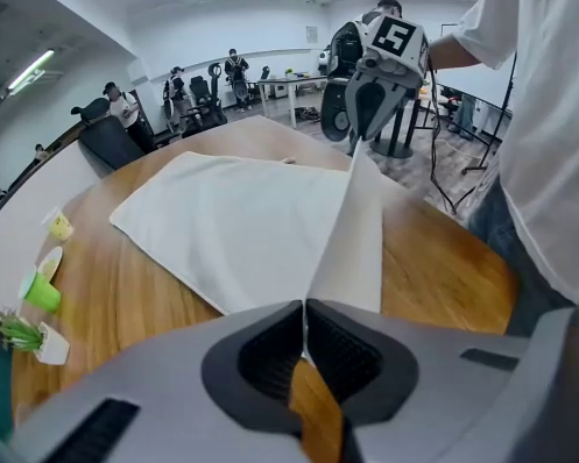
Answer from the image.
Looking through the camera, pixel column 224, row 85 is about 369.3 cm away.
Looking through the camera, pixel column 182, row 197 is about 33.8 cm away.
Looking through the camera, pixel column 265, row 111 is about 321.4 cm away.
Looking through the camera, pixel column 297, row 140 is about 47.2 cm away.
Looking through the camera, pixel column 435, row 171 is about 148.3 cm away.
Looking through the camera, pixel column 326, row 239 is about 23.4 cm away.
